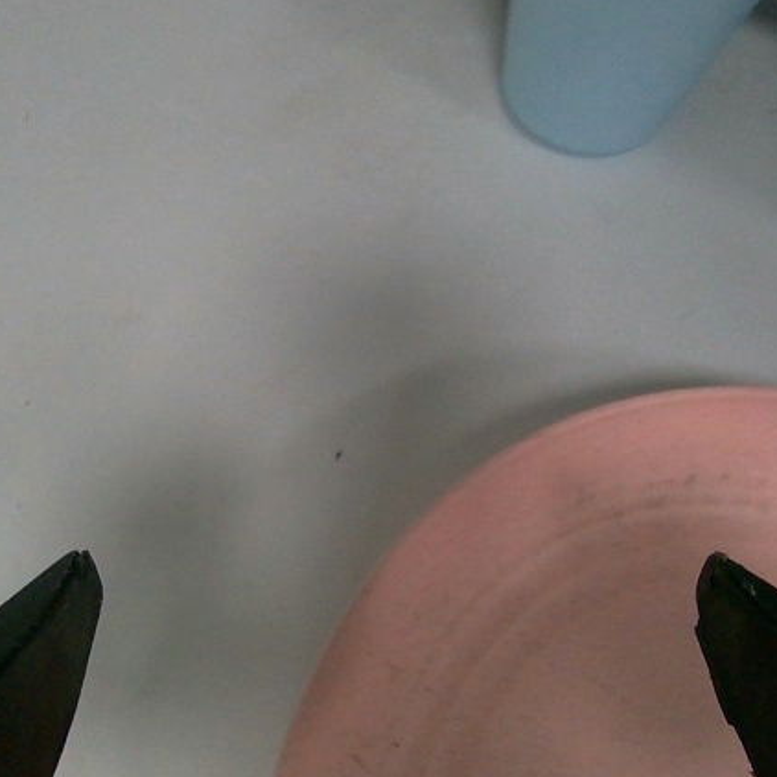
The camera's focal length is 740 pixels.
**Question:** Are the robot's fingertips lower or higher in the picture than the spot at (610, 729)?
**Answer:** higher

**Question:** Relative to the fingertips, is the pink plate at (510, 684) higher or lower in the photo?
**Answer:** lower

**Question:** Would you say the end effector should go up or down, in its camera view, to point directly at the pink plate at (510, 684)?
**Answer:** down

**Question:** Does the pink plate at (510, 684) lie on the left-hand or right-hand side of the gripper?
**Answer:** right

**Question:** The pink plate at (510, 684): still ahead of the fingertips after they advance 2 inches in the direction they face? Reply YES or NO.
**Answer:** NO

